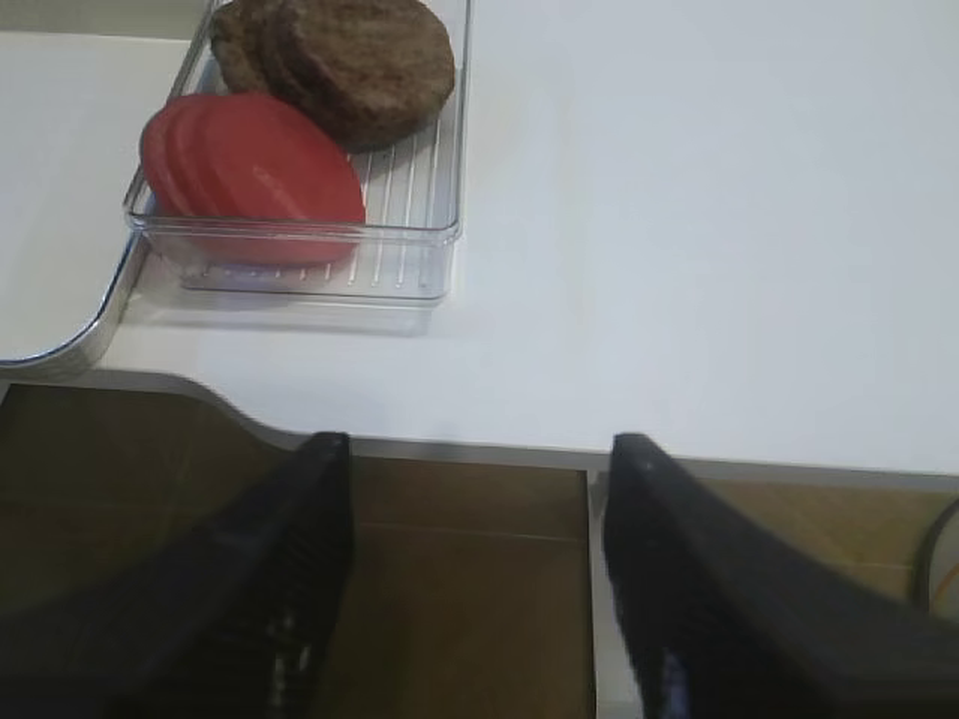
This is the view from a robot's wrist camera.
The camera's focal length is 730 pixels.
How much further along its pointing direction must the tool tip go to reach the level of the brown patty near (370, 60) (cm)? Roughly is fine.
28
Hey, is the hand aimed at the brown patty near (370, 60) to within about 5 cm? (yes/no)
no
